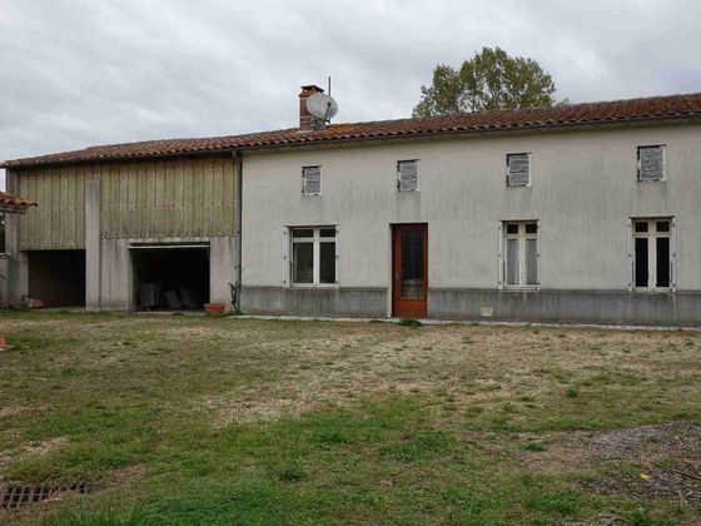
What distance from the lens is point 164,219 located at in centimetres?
1971

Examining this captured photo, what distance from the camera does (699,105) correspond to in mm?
15162

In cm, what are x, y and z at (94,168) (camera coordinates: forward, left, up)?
(2050, 753, 278)

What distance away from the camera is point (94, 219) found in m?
20.5

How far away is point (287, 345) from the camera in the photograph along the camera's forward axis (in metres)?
12.1

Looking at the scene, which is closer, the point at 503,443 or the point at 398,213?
the point at 503,443

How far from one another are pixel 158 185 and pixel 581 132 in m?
11.4

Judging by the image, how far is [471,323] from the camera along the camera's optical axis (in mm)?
15943

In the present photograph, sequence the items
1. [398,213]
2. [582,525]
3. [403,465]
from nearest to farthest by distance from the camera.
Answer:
1. [582,525]
2. [403,465]
3. [398,213]

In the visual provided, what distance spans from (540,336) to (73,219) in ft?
46.7

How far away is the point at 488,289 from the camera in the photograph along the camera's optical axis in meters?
16.4

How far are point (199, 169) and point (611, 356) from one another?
502 inches

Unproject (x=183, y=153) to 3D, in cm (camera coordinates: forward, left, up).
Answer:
(1929, 463, 303)

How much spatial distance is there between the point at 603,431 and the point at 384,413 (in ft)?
6.19

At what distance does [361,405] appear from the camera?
6840mm

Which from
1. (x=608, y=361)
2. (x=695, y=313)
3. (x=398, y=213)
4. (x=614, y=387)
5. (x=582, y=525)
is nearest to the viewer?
(x=582, y=525)

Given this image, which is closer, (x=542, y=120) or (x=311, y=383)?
(x=311, y=383)

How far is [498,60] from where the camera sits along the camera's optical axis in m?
33.2

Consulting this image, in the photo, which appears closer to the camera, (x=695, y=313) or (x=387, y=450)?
(x=387, y=450)

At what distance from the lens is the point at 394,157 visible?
57.1ft

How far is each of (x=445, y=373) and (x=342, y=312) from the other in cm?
909

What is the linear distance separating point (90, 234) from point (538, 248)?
41.8ft

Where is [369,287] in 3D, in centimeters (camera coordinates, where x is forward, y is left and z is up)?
(1758, -49, -62)
